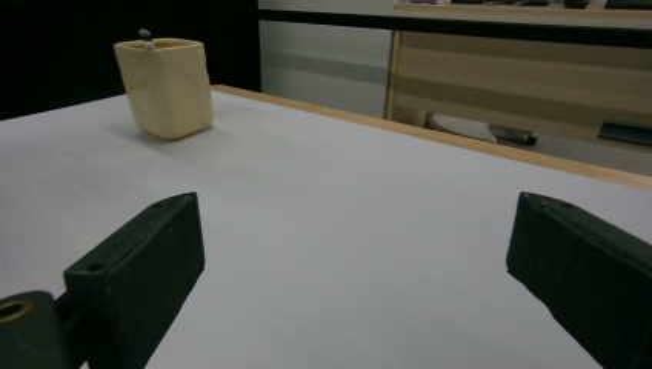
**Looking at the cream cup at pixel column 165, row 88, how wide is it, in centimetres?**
Around 10.1 centimetres, I'd say.

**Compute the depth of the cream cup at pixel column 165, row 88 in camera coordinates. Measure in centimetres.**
Roughly 38.4 centimetres from the viewpoint.

